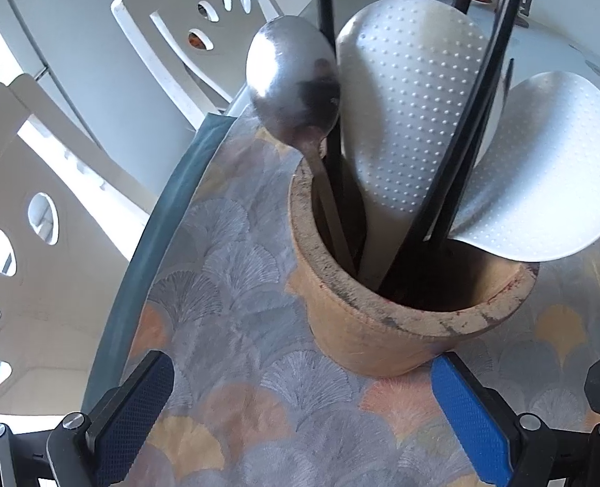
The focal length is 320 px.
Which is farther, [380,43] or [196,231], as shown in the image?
[196,231]

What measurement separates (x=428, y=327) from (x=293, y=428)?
0.104 metres

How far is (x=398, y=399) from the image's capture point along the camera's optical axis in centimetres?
13.6

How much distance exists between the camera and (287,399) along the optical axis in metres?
0.140

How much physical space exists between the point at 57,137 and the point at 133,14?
0.138 metres

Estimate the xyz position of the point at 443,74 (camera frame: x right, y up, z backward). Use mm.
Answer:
(35, 42, -64)

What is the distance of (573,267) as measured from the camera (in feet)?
0.514

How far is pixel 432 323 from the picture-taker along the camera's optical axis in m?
0.063

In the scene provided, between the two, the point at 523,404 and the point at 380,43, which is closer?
the point at 380,43

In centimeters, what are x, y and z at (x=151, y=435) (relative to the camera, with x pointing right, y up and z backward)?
(-8.1, -10.2, -13.3)

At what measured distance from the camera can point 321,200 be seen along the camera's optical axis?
0.091 meters

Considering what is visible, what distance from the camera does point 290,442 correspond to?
0.130m

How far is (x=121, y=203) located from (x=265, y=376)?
0.759ft

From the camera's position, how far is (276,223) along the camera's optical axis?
0.187 m

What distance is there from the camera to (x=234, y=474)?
123 mm

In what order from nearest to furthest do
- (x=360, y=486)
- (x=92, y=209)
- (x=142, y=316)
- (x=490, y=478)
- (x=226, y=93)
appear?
(x=490, y=478), (x=360, y=486), (x=142, y=316), (x=92, y=209), (x=226, y=93)

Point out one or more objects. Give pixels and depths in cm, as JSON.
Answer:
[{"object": "bamboo utensil holder", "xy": [385, 325], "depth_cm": 6.4}, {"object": "fan-patterned cloth", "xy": [251, 435], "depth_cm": 13.3}, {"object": "metal spoon", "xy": [293, 78], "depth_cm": 7.1}]

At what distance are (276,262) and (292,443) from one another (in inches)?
3.83
